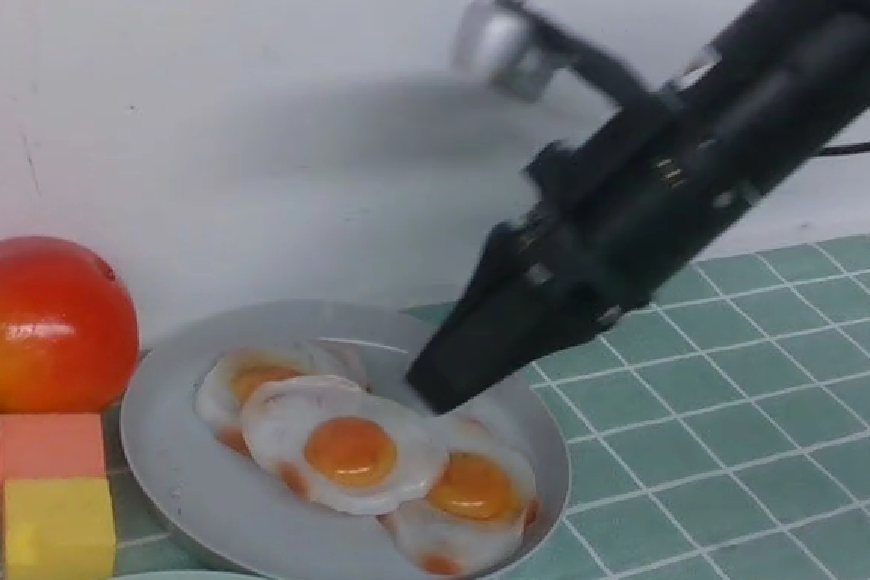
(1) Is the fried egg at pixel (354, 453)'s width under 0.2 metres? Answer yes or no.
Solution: Yes.
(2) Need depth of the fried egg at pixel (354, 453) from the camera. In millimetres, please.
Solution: 570 millimetres.
